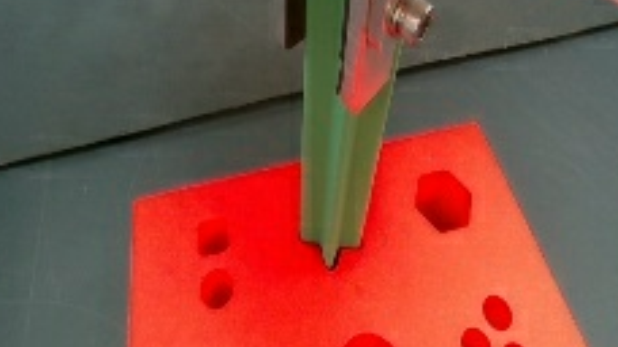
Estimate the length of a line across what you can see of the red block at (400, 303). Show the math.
Actual size ≈ 23.3 cm
Opposite edges: (131, 303), (565, 303)
Size in pixels = 565 − 131 = 434 px
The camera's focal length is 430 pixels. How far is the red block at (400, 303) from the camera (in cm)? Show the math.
Distance from the camera = focal length × actual size / size in pixels = 430 × 23.3 / 434 = 23.1 cm
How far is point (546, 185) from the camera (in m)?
0.326
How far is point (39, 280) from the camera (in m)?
0.286
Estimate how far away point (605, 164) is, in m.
0.336
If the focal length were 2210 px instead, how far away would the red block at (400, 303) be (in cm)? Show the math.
Distance from the camera = focal length × actual size / size in pixels = 2210 × 23.3 / 434 = 118.6 cm
